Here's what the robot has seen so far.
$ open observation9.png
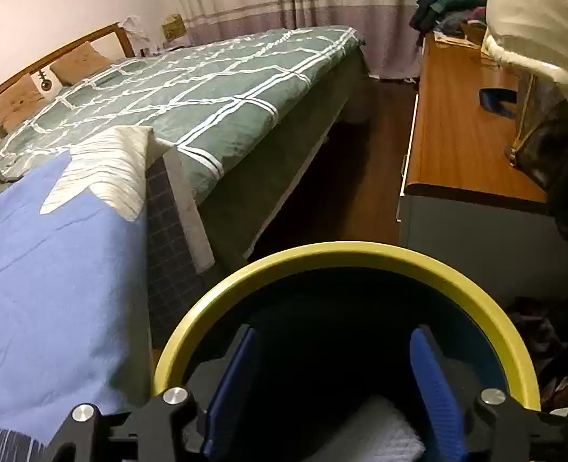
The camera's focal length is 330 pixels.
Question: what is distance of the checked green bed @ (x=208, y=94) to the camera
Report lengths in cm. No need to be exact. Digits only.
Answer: 101

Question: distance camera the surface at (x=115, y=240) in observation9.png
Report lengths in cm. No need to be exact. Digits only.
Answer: 22

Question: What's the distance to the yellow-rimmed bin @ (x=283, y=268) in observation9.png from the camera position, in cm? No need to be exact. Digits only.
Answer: 24

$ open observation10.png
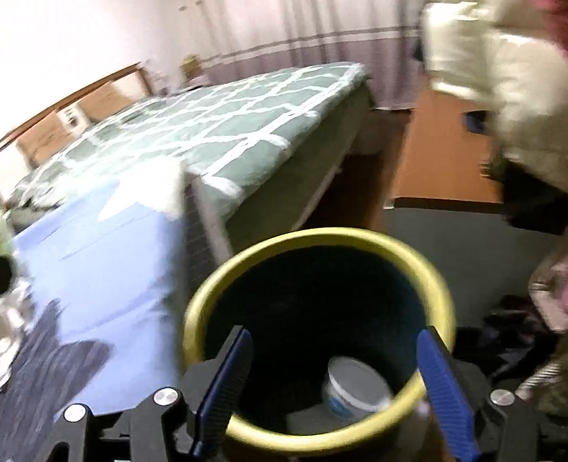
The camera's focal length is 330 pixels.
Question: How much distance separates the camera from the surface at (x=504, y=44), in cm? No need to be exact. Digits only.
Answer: 18

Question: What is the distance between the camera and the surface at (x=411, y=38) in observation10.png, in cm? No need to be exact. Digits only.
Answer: 222

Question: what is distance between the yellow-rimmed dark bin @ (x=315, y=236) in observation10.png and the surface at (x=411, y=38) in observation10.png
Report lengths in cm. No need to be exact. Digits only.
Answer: 265

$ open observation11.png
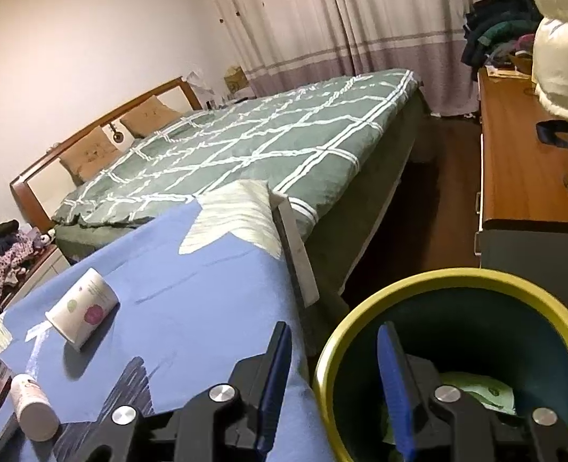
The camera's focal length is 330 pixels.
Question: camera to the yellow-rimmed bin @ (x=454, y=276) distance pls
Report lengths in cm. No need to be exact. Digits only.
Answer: 28

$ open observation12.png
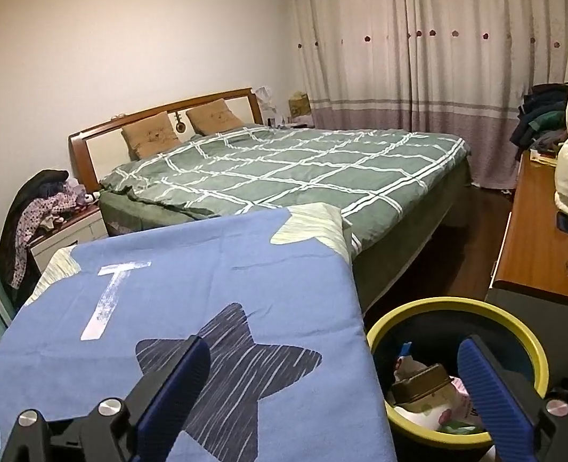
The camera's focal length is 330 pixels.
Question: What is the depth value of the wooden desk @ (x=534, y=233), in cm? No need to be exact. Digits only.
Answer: 75

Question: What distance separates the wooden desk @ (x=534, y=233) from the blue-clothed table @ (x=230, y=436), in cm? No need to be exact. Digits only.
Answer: 94

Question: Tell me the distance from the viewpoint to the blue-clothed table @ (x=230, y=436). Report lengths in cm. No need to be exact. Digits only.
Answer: 24

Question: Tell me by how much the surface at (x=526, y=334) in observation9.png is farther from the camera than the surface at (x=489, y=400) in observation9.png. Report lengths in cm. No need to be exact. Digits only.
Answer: 43

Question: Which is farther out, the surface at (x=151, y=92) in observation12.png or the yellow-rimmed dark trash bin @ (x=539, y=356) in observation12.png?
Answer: surface at (x=151, y=92) in observation12.png

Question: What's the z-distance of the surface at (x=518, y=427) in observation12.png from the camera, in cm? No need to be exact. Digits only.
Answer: 6

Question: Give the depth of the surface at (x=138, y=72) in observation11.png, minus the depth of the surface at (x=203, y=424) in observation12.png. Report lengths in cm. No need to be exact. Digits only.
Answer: 228

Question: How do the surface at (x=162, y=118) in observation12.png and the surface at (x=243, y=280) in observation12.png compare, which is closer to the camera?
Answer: surface at (x=243, y=280) in observation12.png

